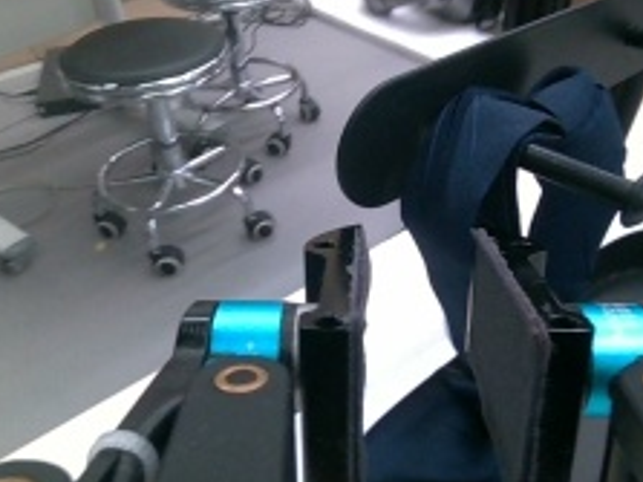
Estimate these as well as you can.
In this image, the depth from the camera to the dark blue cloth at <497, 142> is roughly 0.1 metres.
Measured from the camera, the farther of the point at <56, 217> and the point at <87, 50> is the point at <56, 217>.
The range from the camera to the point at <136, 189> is 1.6 metres.
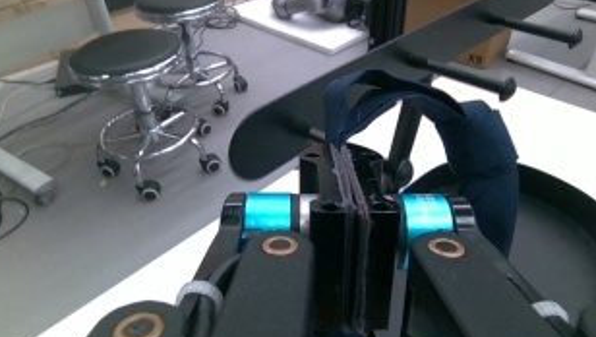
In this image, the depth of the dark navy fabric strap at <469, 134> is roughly 0.1 metres.
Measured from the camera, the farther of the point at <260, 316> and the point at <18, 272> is the point at <18, 272>.
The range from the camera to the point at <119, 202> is 1.3 metres.
